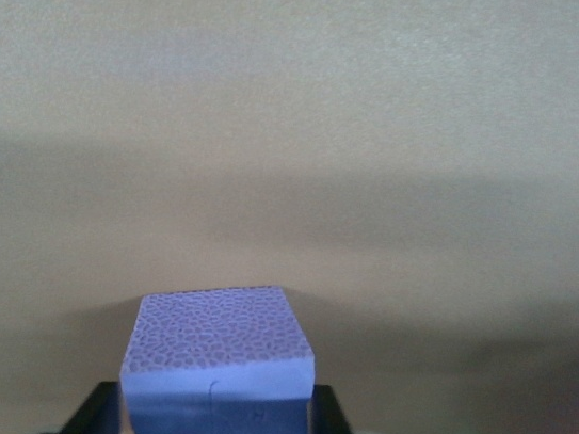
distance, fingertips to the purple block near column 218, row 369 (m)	0.05
